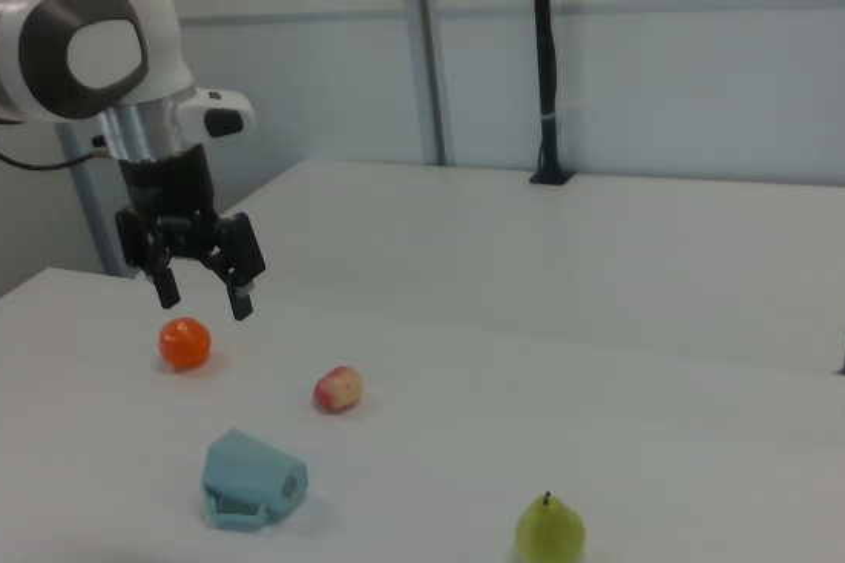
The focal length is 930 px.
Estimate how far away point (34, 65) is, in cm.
66.6
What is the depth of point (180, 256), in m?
0.880
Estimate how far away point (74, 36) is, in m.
0.673
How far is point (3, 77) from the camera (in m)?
0.677
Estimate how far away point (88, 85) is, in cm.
69.0
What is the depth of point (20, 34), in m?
0.660
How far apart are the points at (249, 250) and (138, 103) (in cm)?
15.8
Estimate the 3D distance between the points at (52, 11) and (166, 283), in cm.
30.8
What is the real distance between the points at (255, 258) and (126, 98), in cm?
17.7
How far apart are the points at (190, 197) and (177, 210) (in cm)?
1.7
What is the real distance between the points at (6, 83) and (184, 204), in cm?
18.5
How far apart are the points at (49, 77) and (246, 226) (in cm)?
22.0
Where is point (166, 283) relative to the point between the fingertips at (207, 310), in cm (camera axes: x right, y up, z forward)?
-4.2, 2.8, 0.6
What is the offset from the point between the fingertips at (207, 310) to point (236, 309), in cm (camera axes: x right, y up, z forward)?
3.6, -0.1, -3.7
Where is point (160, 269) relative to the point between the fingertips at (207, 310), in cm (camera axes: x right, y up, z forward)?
-4.6, 4.1, -0.3
